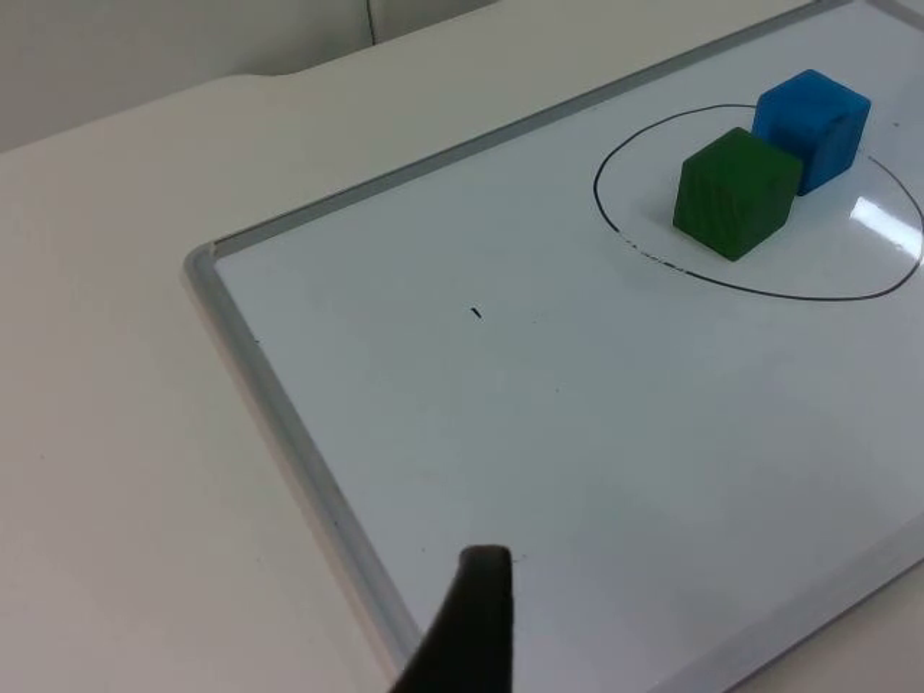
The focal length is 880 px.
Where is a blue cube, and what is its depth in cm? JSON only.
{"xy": [812, 129], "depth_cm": 54.3}
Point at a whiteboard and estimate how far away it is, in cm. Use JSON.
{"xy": [578, 435], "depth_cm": 46.5}
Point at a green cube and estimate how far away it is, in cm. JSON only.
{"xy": [737, 192], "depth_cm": 51.0}
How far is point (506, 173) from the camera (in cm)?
61.4
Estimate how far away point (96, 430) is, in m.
0.488
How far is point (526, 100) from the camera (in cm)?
67.3
